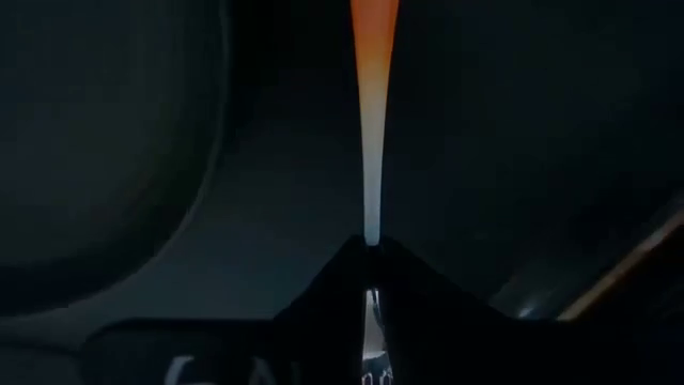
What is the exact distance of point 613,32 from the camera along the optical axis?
12.2cm

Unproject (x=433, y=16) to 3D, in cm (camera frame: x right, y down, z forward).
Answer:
(3.0, -6.0, 11.5)

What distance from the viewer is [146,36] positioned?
11.2 centimetres

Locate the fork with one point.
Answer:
(373, 127)

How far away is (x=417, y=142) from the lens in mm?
140

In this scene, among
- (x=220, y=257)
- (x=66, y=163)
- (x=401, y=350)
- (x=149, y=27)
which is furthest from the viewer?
(x=220, y=257)

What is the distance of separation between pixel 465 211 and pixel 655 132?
0.083 m

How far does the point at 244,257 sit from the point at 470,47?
13.5 cm

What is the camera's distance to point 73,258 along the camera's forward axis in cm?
16.1

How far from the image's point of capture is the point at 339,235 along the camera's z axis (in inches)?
6.43

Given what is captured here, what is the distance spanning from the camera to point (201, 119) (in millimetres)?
128

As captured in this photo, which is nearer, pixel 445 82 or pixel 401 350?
pixel 401 350

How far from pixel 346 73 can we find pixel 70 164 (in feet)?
0.393

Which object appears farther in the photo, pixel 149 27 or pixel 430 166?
pixel 430 166

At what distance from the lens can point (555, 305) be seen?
19.6 cm

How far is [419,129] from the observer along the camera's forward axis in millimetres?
137

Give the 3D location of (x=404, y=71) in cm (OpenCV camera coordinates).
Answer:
(2.1, -4.5, 12.4)
